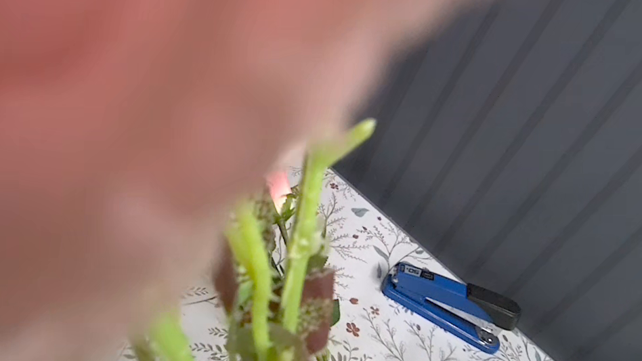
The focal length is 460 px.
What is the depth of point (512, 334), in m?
0.58
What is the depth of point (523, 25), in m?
0.55
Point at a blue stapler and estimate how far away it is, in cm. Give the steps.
Pixel: (466, 308)
Endpoints: (388, 271), (505, 329)
Size in the image = √((505 − 388)² + (329 − 271)²) = 131 px
Real size ≈ 14.4 cm
Distance = focal length × real size ÷ size in the image = 460 × 14.4 ÷ 131 = 50.6 cm
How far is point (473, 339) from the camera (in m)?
0.54
